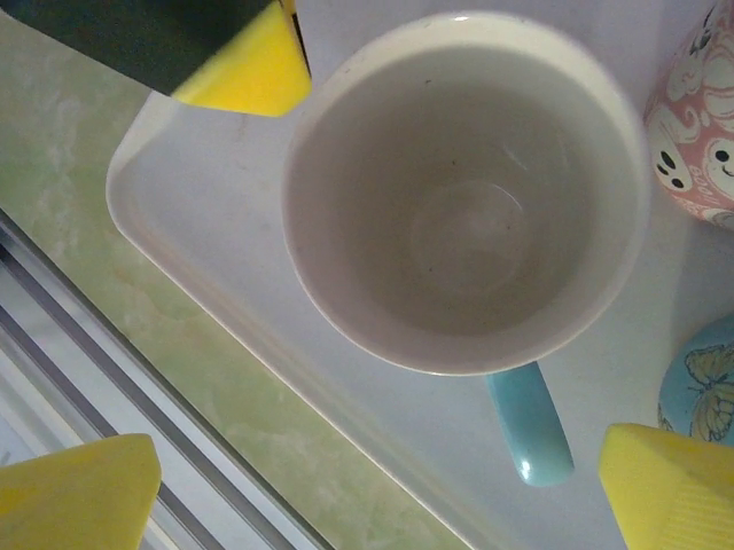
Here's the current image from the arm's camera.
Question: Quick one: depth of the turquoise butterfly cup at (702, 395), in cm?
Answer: 13.9 cm

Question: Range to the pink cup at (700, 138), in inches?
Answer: 5.3 in

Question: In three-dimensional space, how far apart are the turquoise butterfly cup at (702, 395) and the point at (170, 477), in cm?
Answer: 24.7 cm

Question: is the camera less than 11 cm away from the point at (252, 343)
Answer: no

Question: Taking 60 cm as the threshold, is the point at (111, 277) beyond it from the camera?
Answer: no

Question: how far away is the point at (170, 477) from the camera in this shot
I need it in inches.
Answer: 9.5 in

